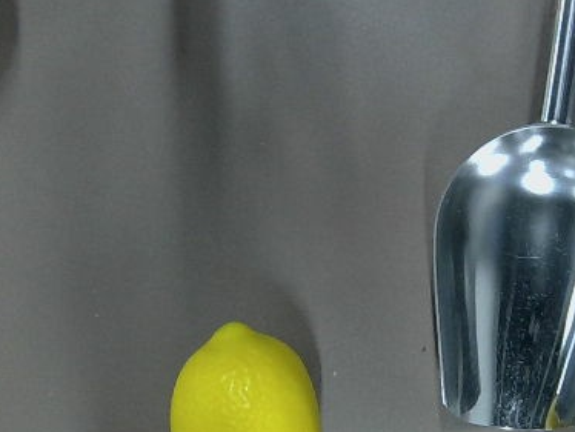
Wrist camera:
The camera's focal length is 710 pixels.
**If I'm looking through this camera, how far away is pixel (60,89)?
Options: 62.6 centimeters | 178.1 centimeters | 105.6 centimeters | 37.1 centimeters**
37.1 centimeters

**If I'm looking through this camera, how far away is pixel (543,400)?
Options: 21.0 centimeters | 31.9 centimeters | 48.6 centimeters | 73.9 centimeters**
31.9 centimeters

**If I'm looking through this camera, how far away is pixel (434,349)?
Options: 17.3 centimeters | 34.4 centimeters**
34.4 centimeters

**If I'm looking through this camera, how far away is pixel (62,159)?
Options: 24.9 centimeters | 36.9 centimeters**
36.9 centimeters

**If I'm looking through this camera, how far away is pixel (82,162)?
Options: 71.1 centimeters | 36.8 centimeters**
36.8 centimeters

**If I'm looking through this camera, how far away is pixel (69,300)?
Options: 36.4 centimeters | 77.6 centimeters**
36.4 centimeters

